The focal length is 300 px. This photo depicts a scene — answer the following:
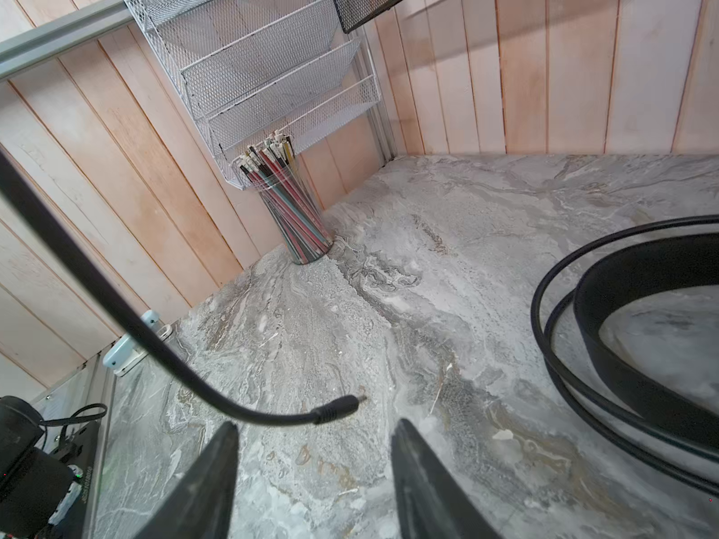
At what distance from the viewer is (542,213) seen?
1.284ft

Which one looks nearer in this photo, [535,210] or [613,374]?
[613,374]

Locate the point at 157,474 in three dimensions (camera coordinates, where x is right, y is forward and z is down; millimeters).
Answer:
(-209, 288, 200)

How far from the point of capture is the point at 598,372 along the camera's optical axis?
0.754 ft

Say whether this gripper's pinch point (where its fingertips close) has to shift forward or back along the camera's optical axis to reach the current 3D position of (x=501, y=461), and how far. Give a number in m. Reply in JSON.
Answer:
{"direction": "forward", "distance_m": 0.124}

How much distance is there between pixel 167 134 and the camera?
1.673 ft

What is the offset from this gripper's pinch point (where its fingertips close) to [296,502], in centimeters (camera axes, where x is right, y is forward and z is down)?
(-3.4, 13.9, 12.1)

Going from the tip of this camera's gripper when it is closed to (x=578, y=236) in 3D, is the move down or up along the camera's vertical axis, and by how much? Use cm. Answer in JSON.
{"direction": "up", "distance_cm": 8.1}

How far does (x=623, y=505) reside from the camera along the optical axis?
18.9 cm

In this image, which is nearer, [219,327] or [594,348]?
[594,348]

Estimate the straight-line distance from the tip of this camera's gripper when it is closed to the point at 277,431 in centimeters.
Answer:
22.2

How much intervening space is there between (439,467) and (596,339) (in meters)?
0.19

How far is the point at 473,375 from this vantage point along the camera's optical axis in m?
0.27

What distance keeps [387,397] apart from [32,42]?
63.9 cm

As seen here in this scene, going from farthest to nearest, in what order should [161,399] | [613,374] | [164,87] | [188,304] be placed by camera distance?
[188,304] > [164,87] > [161,399] > [613,374]

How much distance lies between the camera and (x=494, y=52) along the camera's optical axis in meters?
0.50

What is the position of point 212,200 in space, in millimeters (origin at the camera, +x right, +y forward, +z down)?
(-309, 588, -135)

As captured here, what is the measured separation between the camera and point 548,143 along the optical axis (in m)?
0.52

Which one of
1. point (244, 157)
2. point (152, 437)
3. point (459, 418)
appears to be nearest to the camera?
point (459, 418)

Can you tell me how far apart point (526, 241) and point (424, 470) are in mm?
342

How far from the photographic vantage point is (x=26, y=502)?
0.768ft

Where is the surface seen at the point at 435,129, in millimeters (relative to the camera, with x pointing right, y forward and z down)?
(152, 660, -277)

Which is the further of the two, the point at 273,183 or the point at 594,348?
the point at 273,183

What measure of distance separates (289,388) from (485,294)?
0.22 m

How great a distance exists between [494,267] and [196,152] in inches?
21.49

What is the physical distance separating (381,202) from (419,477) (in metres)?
0.52

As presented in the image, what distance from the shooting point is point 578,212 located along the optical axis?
37.4 cm
